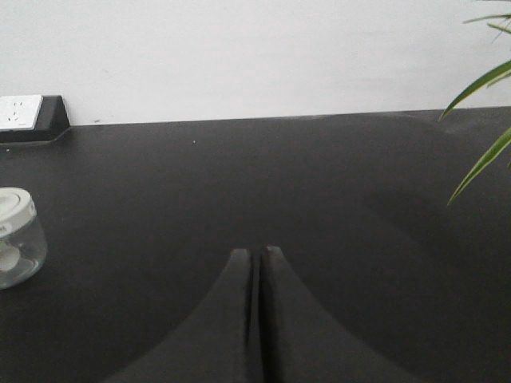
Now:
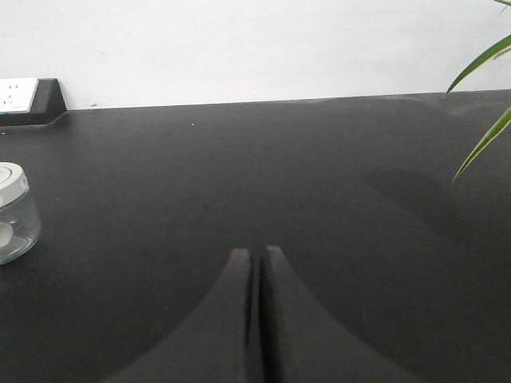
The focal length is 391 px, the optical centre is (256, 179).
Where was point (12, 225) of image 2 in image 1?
[19, 248]
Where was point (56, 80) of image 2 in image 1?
[60, 97]
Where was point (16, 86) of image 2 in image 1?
[21, 103]
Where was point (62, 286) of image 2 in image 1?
[68, 310]
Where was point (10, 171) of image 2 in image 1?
[19, 197]
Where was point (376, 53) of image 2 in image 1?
[374, 72]
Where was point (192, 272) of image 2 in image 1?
[195, 296]
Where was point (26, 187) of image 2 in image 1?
[34, 213]
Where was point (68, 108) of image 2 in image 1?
[71, 124]
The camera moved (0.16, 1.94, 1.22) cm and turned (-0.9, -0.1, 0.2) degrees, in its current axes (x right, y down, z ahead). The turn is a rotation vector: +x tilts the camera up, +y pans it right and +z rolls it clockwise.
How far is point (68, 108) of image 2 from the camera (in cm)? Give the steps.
Same point in image 1: (71, 124)
Lens distortion: small
Without the rotation = (71, 124) rotated by (0.9, 0.1, -0.2) degrees = (71, 118)
Disparity in y = 118 - 108 = 10 px
Pixels from centre = 118 - 179 = -61 px
Depth = (focal length * move down - pixels from centre * move ahead) / disparity = (391 * 1.94 - (-61) * 1.22) / 10 = (758.54 - (-74.42)) / 10 = 832.96 / 10 = 83.3 cm
